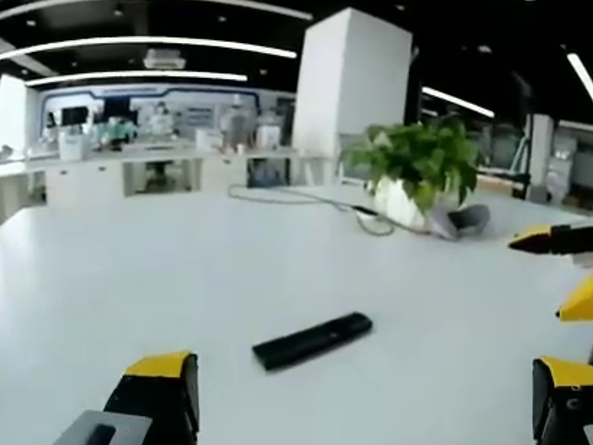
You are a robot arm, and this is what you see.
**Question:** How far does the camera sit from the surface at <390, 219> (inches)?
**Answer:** I'd estimate 33.7 inches.

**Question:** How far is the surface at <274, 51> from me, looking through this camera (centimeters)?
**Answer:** It's 458.2 centimeters away.

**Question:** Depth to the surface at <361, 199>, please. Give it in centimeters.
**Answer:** Looks like 112.5 centimeters.

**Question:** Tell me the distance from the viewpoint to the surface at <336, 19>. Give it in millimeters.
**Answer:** Somewhere near 3065 millimeters.

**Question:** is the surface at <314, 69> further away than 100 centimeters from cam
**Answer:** Yes

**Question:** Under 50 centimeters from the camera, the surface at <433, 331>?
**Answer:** Yes

